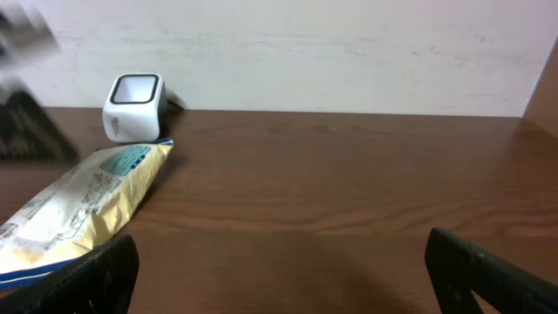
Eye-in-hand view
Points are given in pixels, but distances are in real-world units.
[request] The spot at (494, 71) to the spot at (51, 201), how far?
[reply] 763 millimeters.
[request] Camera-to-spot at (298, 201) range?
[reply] 363 millimeters.
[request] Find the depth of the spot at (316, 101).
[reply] 599 millimeters.
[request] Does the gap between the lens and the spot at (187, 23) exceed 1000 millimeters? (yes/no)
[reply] No.
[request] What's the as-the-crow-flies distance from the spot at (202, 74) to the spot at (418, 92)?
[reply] 445 millimeters.
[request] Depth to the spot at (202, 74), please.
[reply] 571 millimeters.
